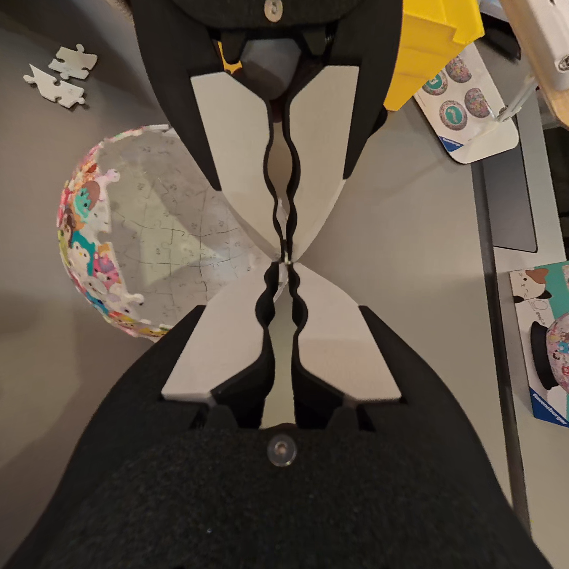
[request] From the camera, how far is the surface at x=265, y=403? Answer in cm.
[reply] 21.8 cm
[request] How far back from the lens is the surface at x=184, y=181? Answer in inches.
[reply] 5.8 in
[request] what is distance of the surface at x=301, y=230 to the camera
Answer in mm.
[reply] 127 mm
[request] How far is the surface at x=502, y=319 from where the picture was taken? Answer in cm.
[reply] 31.8 cm
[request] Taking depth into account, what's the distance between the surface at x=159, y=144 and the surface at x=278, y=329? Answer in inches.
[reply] 6.7 in
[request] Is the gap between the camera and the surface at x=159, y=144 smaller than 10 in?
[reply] yes
